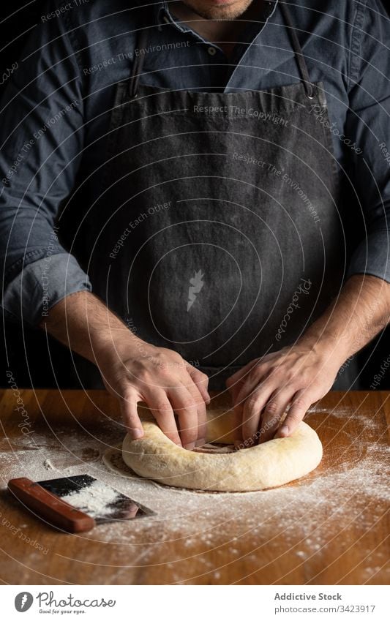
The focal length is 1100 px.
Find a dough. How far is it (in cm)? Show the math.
Pixel: (222, 465)
Endpoints: (122, 456), (320, 459)
Apparent size = sqrt((320 - 122)^2 + (459 - 456)^2) = 198 px
Actual size ≈ 24.5 cm
Distance from the camera = focal length * actual size / apparent size = 1100 * 24.5 / 198 = 136.1 cm
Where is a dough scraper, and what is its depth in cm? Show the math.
Pixel: (75, 502)
Endpoints: (8, 489), (154, 514)
Apparent size = sqrt((154 - 8)^2 + (514 - 489)^2) = 148 px
Actual size ≈ 17.5 cm
Distance from the camera = focal length * actual size / apparent size = 1100 * 17.5 / 148 = 130.1 cm
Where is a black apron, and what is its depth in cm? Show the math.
Pixel: (217, 217)
Endpoints: (214, 387), (282, 6)
Apparent size = sqrt((282 - 214)^2 + (387 - 6)^2) = 387 px
Actual size ≈ 58.4 cm
Distance from the camera = focal length * actual size / apparent size = 1100 * 58.4 / 387 = 166.0 cm
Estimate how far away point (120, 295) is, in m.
1.72
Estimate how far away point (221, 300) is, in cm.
165.4
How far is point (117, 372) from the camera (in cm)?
146.7
